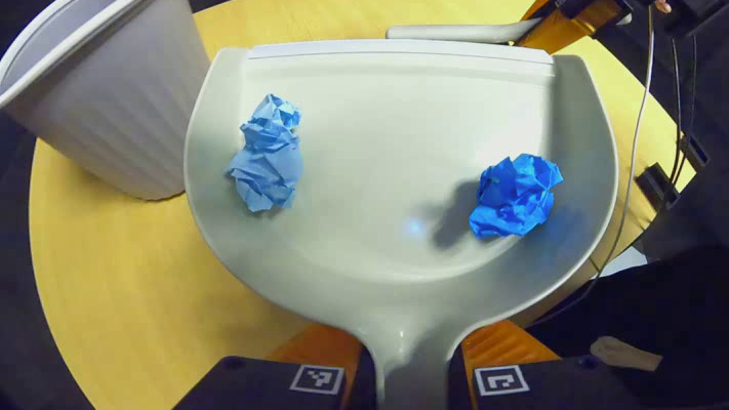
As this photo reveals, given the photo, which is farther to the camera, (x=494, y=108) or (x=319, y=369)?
(x=494, y=108)

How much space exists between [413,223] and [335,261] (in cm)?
4.1

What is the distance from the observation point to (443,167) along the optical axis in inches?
5.93

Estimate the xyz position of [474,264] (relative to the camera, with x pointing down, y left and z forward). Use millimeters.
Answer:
(32, -50, 144)

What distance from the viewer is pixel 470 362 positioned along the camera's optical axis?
87 millimetres

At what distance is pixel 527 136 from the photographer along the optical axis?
0.477 feet

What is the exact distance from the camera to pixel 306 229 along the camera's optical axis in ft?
0.497

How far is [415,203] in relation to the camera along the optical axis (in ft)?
0.497

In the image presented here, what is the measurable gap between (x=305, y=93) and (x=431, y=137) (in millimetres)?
68

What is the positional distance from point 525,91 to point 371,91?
0.079 metres

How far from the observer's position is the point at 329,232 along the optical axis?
15.2cm

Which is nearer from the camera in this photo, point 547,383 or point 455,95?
point 547,383

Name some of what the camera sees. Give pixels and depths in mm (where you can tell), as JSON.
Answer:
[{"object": "light blue paper wad", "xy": [264, 150]}, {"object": "darker blue wad", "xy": [514, 194]}, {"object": "broom", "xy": [456, 30]}, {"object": "grey dustpan", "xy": [389, 268], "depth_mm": 147}, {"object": "white ribbed garbage bin", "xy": [103, 77]}]

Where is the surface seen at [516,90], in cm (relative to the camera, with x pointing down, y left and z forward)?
(-6.6, -7.6, 14.4)

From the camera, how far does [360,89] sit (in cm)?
15.2

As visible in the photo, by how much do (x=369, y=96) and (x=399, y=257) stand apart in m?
0.089

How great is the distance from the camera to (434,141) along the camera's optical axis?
5.95 inches

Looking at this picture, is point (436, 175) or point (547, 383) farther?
point (436, 175)
